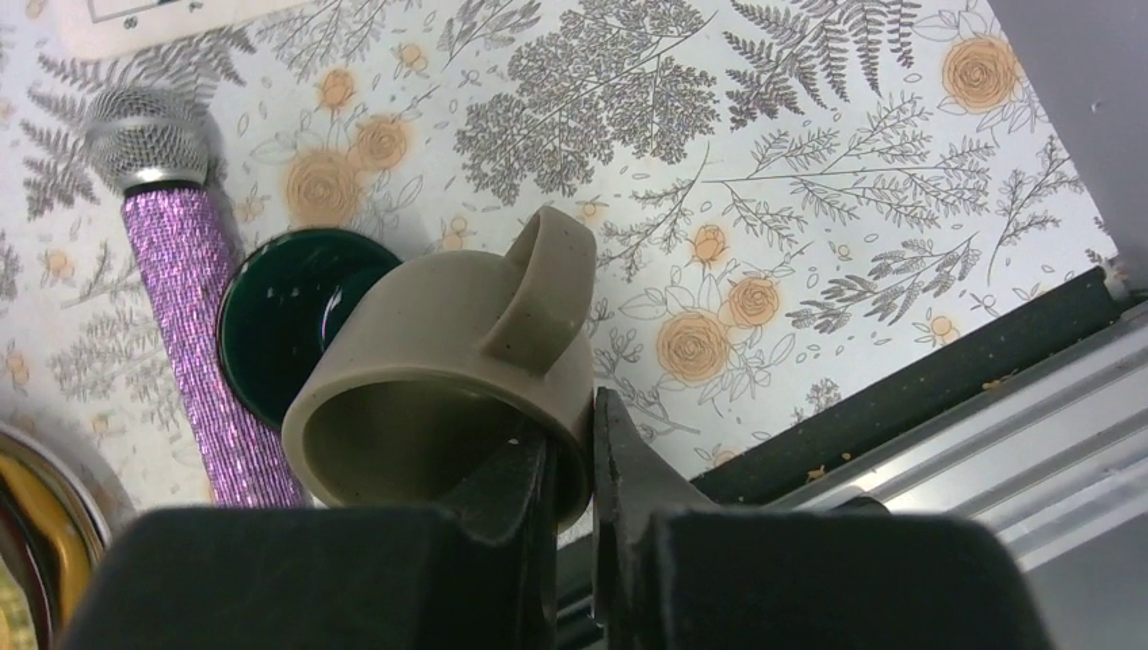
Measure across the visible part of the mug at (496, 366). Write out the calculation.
Real size: about 5.7 cm
Edges: (318, 363), (592, 368)
Apparent size = sqrt((592 - 318)^2 + (368 - 363)^2) = 274 px
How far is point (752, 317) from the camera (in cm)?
31.9
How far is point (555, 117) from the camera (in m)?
0.318
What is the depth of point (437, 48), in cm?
31.8
